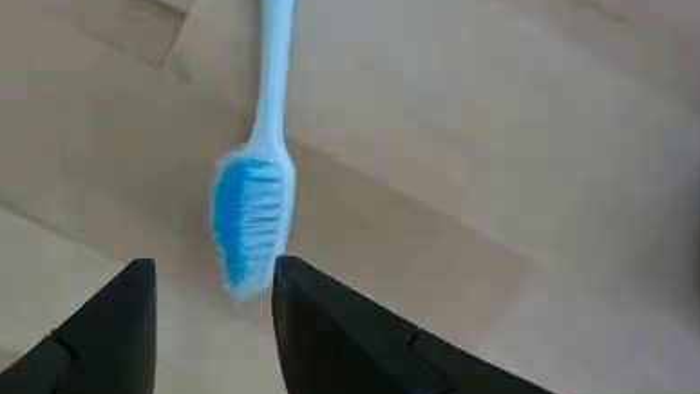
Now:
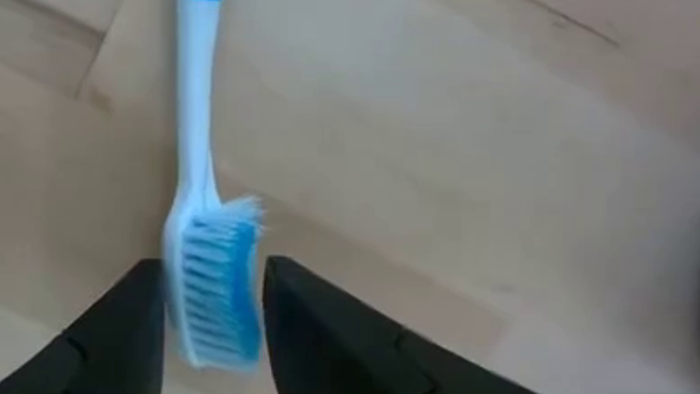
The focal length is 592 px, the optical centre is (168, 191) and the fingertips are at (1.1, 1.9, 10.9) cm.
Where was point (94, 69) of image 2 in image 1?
[177, 45]
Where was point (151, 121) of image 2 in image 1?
[228, 91]
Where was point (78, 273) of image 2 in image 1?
[152, 215]
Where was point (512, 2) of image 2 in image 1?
out of view
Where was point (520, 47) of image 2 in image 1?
[541, 25]
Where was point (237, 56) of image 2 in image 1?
[302, 34]
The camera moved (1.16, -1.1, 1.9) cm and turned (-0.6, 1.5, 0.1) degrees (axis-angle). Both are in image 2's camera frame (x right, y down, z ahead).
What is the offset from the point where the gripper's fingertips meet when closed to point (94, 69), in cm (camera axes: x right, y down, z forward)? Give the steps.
In image 1: (177, 45)
Lens distortion: small
With the camera's turn undone = (177, 45) rotated by (0.6, -1.5, -0.1) degrees = (161, 38)
Shift in x = 161 - 94 = 67 px
Pixels from centre = 161 - 168 = -7 px
Depth = (focal length × move right - pixels from centre × move ahead) / shift = (592 × 1.16 - (-7) × 1.9) / 67 = (686.72 - (-13.3)) / 67 = 700.02 / 67 = 10.4 cm
Right of the camera = (x - centre x) × depth / focal length = (94 - 168) × 10.4 / 592 = -1.3 cm
Down from the camera = (y - centre y) × depth / focal length = (69 - 191) × 10.4 / 592 = -2.1 cm
Offset = (right, down, depth) - fingertips = (-1.3, -2.1, 10.4) - (1.1, 1.9, 10.9) = (-2.4, -4.0, -0.5) cm
Between the fingers? no
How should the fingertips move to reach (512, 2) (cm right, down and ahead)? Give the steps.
In image 1: out of view, so can't triangulate
Estimated depth ≈ 10.6 cm
Right of the camera = (x - centre x) × depth / focal length = (512 - 168) × 10.6 / 592 = 6.2 cm
Down from the camera = (y - centre y) × depth / focal length = (2 - 191) × 10.6 / 592 = -3.4 cm
Offset = (right, down, depth) - fingertips = (6.2, -3.4, 10.6) - (1.1, 1.9, 10.9) = (5.1, -5.3, -0.3) cm
Between the fingers? no
